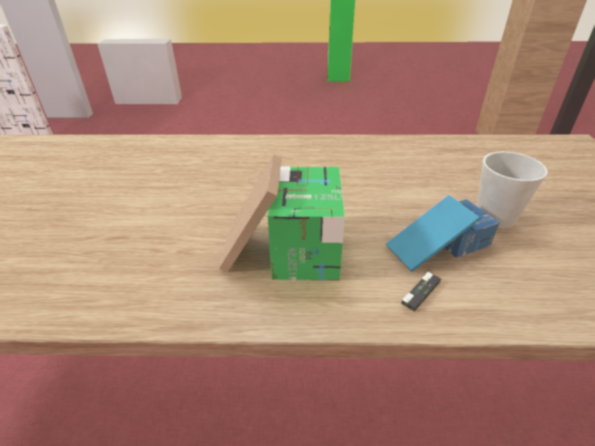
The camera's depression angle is 38°.
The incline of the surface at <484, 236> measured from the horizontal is 90°.
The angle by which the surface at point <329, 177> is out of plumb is 90°.
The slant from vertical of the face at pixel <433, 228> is 60°.
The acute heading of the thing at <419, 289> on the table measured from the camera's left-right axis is 47°.
